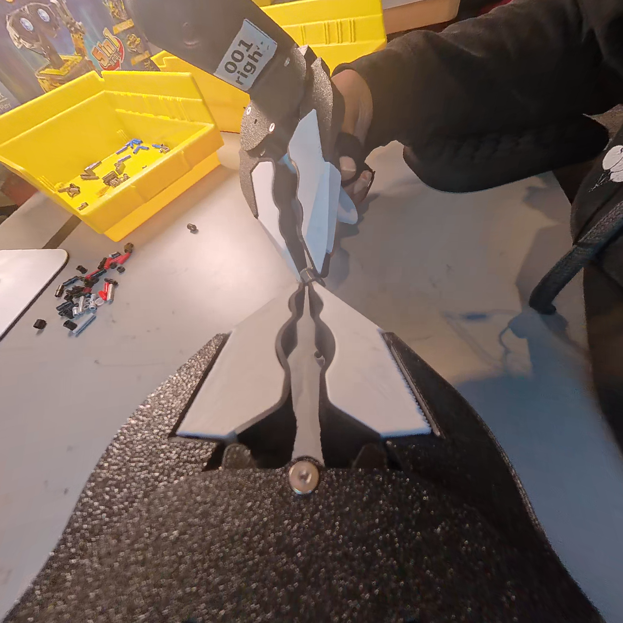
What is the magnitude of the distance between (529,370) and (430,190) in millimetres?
196

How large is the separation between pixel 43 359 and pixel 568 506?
1.321ft

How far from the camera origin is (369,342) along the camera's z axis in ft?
0.304

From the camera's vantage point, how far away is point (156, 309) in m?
0.256

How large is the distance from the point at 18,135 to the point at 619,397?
0.737 metres

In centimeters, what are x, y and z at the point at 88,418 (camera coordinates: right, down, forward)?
(-17.5, 8.4, 20.6)

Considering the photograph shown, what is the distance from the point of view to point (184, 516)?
0.046 m

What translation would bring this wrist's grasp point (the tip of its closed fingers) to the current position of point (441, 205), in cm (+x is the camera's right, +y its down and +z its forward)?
(12.8, -9.0, 10.5)

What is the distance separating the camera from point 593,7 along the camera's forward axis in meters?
0.200

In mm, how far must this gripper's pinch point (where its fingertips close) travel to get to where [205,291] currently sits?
147

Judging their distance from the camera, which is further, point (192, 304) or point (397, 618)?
point (192, 304)

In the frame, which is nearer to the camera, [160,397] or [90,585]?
[90,585]

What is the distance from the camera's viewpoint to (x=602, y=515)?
124 millimetres

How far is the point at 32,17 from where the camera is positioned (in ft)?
1.256

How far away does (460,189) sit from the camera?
0.850ft

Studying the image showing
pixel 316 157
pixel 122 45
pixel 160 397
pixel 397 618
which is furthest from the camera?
pixel 122 45

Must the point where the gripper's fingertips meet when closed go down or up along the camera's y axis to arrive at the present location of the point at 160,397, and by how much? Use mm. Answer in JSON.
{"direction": "down", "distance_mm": 38}

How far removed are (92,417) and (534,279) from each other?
35.6cm

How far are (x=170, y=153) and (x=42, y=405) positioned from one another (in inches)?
11.61

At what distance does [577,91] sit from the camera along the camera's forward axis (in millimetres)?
234

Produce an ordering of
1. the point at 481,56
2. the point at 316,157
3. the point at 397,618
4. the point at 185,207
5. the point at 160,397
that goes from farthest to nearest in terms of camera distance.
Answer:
1. the point at 185,207
2. the point at 481,56
3. the point at 316,157
4. the point at 160,397
5. the point at 397,618

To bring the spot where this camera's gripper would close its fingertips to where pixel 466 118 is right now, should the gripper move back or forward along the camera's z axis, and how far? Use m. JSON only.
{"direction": "forward", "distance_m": 0.100}

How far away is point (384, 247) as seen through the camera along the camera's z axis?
0.243m

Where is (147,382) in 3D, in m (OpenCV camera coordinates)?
(-0.133, 0.058, 0.213)

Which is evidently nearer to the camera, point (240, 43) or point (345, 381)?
point (345, 381)

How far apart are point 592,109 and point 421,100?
169 mm

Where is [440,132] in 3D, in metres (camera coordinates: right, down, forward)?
(0.134, -0.186, 0.271)
